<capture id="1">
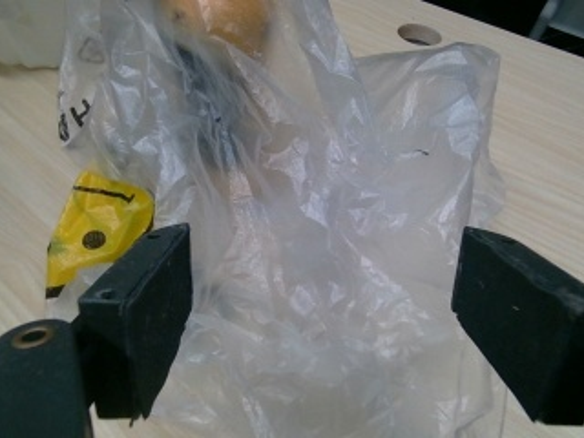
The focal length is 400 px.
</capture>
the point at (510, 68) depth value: 41.1 centimeters.
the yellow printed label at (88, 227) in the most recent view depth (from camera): 21.6 centimeters.
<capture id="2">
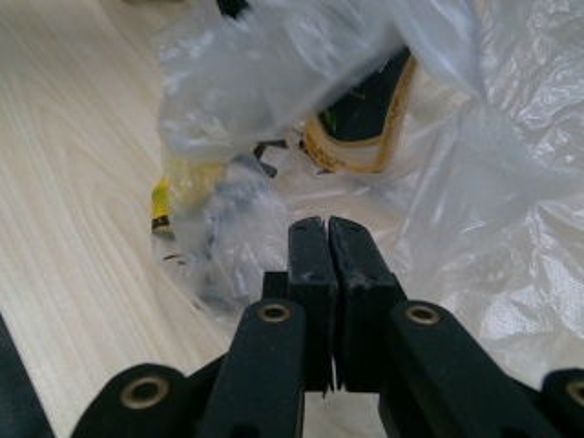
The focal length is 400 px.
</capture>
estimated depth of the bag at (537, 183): 23.7 centimeters.
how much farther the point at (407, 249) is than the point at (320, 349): 14.5 centimeters.
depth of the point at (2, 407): 24.0 centimeters.
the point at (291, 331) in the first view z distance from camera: 20.8 centimeters.
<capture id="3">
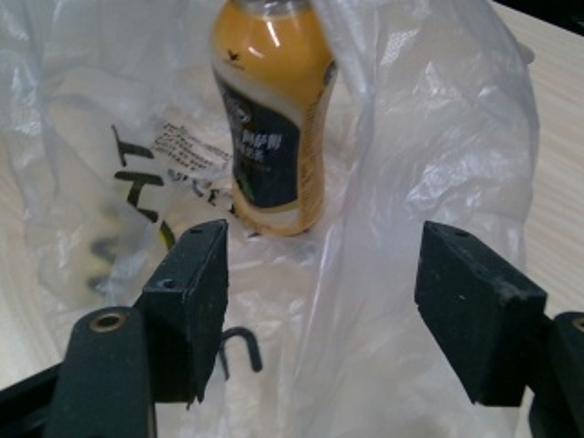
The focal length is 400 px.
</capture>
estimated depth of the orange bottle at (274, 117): 18.3 centimeters.
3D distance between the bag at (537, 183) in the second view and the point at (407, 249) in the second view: 9.0 centimeters.
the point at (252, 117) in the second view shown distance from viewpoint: 16.3 centimeters.
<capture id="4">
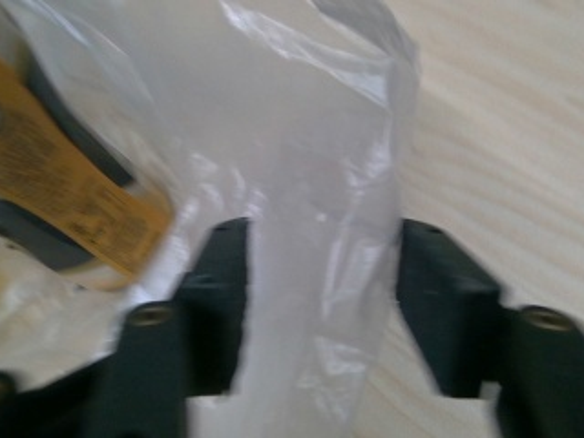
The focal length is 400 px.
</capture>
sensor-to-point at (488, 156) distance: 20.0 centimeters.
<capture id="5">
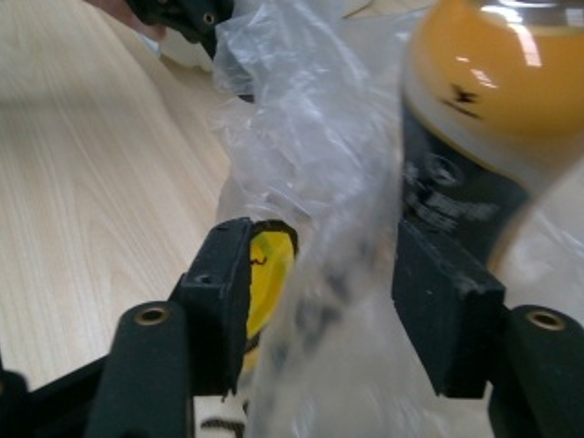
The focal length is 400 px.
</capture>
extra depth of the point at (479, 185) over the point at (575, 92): 2.7 centimeters.
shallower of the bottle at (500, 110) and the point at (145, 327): The point at (145, 327).
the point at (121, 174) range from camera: 26.8 centimeters.
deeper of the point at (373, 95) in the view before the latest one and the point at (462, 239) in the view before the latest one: The point at (373, 95) in the view before the latest one.
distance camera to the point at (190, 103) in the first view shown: 20.1 centimeters.
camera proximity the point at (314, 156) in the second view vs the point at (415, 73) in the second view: The point at (415, 73) in the second view.
